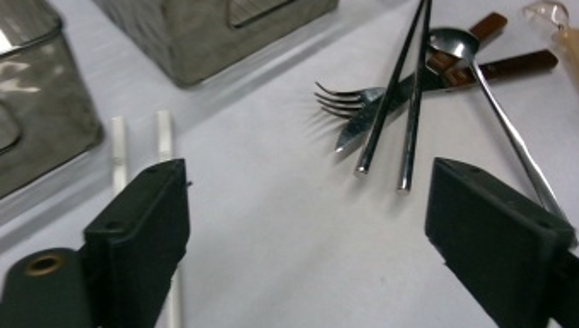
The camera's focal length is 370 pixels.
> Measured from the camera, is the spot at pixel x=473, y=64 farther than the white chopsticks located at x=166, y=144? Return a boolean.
true
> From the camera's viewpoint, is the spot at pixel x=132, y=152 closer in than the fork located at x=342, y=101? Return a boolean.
true
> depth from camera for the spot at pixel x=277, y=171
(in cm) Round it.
21cm
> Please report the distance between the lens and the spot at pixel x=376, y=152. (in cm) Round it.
22cm
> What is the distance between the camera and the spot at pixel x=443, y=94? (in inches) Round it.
10in
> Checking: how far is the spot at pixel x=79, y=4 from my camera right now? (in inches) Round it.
10in
